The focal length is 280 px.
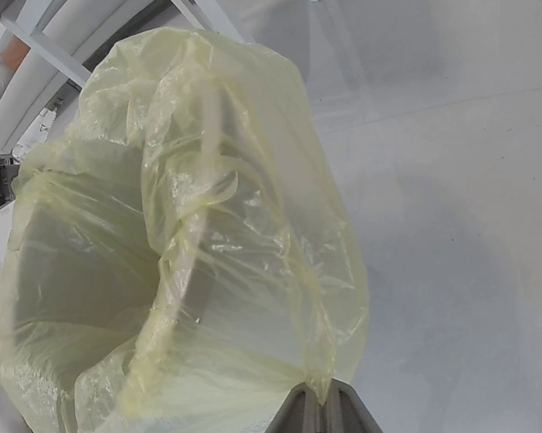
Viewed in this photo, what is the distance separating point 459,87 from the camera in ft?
1.019

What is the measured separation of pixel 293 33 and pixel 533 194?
0.562 metres

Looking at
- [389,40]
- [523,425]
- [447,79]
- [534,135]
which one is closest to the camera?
[523,425]

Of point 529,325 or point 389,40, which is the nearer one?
point 529,325

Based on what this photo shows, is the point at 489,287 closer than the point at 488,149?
Yes

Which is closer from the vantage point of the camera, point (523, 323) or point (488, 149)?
point (523, 323)

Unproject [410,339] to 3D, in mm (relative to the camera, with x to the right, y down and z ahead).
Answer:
(135, 121, 236)

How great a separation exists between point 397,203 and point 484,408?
0.235 meters

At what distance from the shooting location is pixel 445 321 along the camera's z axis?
22.5cm

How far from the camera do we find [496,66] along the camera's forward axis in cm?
29.1

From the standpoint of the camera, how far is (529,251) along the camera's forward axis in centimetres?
20.2

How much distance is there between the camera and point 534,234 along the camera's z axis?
204 mm

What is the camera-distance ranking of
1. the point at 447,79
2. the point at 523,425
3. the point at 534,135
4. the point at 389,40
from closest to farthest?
the point at 523,425 < the point at 534,135 < the point at 447,79 < the point at 389,40

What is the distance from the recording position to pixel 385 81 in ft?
1.241

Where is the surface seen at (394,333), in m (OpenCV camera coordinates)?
(0.122, 0.118, 0.246)

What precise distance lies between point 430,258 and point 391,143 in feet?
0.519

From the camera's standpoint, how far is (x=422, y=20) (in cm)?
39.5

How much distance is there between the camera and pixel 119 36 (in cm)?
146.8

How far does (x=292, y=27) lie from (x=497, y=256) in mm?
619

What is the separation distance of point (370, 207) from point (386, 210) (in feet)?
0.065

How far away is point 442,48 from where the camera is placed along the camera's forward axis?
34.9 centimetres

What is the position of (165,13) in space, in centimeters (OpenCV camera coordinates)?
(-60.0, -108.2, 130.7)

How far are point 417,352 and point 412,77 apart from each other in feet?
1.214
